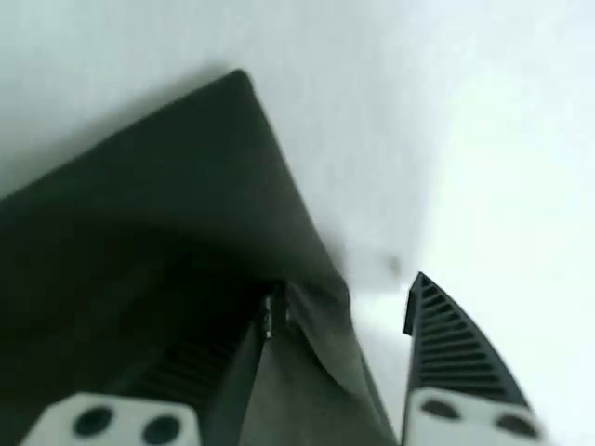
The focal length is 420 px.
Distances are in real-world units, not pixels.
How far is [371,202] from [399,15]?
51 millimetres

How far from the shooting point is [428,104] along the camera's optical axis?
120mm

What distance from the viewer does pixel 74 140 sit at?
0.368ft

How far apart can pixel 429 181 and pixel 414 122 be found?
0.061 feet

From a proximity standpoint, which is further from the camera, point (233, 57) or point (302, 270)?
point (302, 270)

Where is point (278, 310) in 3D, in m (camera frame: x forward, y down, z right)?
(0.127, 0.027, -0.008)

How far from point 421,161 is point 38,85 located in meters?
0.105

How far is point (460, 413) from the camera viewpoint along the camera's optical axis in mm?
73

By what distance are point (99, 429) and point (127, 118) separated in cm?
7.6

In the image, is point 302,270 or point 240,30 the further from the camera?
point 302,270

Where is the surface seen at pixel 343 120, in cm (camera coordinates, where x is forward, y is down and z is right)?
(11.8, -2.9, 1.1)

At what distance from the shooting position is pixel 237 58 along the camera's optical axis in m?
0.110

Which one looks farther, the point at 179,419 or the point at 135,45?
the point at 135,45

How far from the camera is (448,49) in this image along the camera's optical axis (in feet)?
0.381

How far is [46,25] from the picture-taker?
0.102m

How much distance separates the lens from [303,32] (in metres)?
0.110

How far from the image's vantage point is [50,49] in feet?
0.341

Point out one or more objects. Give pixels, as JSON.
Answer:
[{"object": "black shirt", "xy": [159, 214]}]
